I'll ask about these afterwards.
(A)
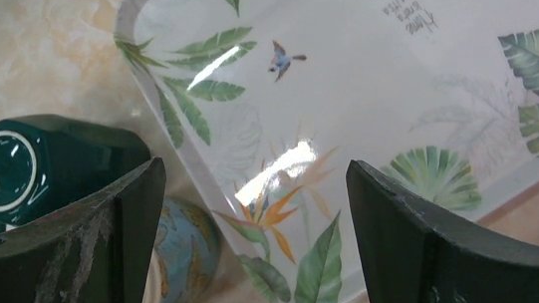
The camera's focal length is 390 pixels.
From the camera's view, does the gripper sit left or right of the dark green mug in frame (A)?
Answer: right
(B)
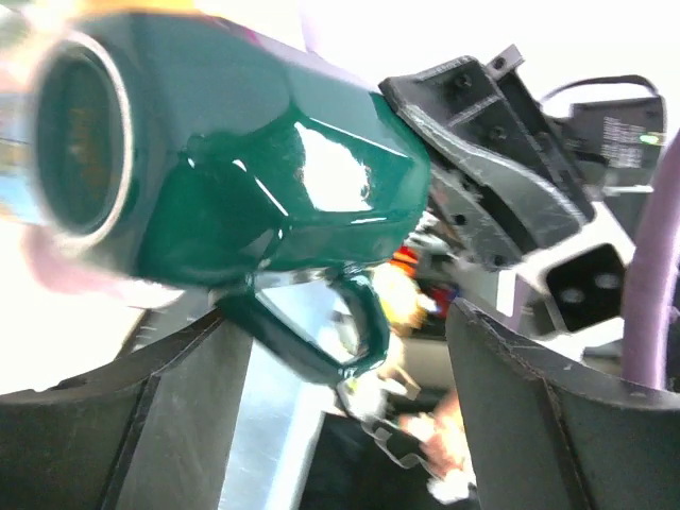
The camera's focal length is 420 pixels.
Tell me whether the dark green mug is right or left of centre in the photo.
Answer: left
